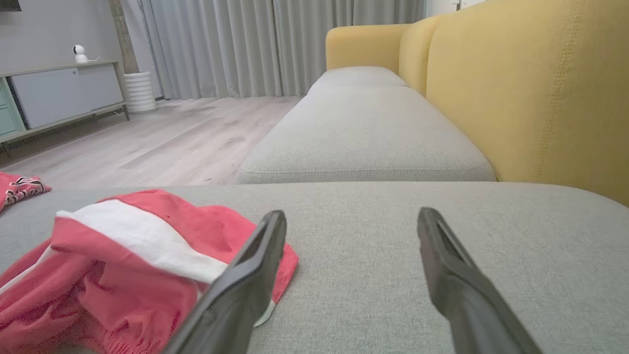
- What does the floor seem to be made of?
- Pale wood or wood-look planks
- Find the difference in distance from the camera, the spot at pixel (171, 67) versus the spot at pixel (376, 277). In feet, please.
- Around 12.2 feet
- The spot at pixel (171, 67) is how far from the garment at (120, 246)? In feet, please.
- Around 14.1 feet
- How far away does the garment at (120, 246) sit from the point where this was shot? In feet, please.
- Around 0.7 feet
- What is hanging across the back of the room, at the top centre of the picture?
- Grey curtains
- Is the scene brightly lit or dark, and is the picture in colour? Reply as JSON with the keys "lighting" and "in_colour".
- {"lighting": "bright", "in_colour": true}
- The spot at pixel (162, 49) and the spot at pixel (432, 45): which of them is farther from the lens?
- The spot at pixel (162, 49)
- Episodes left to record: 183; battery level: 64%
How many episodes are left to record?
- There are 183 episodes left to record.
